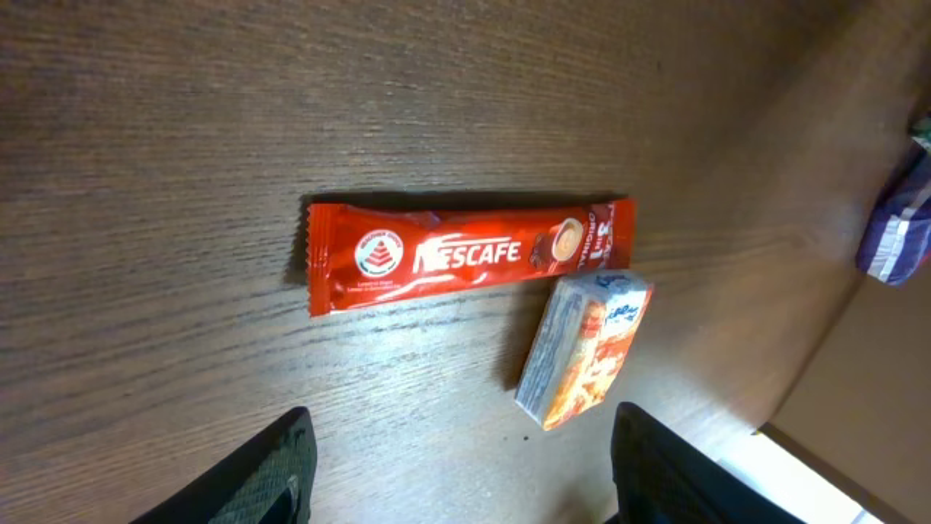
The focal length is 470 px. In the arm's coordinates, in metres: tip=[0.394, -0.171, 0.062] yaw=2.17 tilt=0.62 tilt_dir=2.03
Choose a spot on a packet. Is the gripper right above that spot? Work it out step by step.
Packet: at (386, 256)
Where the gripper would land: (339, 284)
Gap right in the image ≈ 0.016 m
Gap up in the image ≈ 0.005 m
Image right, in the arm's axes = (cos(yaw), sin(yaw)) = (cos(2.17), sin(2.17)) = (-0.564, 0.826)
Image up, in the arm's axes = (-sin(yaw), cos(yaw)) = (-0.826, -0.564)
Move = gap right × image right + gap up × image up = 0.016 × (-0.564, 0.826) + 0.005 × (-0.826, -0.564) = (-0.013, 0.010) m
New position = tip + move = (0.394, -0.171) + (-0.013, 0.010) = (0.381, -0.161) m
Distance to move = √((-0.013)² + 0.010²) = 0.016 m
Lined up (within 0.02 m)? 0.016 < 0.02, so yes
